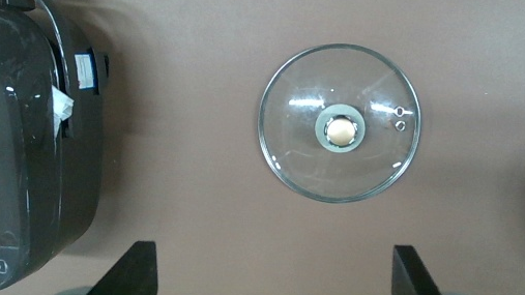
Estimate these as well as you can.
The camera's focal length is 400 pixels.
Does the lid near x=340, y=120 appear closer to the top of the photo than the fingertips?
Yes.
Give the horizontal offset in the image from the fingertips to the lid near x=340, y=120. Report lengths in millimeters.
Roughly 63 mm to the right.
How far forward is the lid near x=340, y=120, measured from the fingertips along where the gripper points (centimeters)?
About 38.3 cm, forward only.
